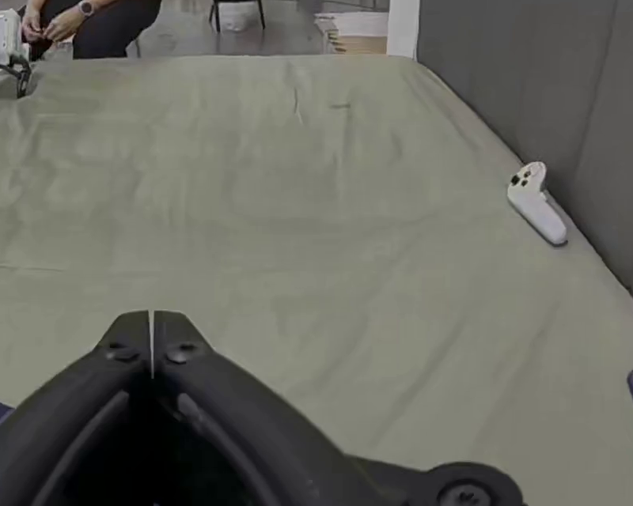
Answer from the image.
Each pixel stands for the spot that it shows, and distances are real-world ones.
I want to know how far the spot at pixel 377,113 is from the spot at pixel 516,263.

0.399 m

What's the spatial distance between the spot at pixel 282,72 and the spot at pixel 336,422?

0.780 m

Work out how far the spot at pixel 527,89 is from the camera's viewpoint.

0.648 m

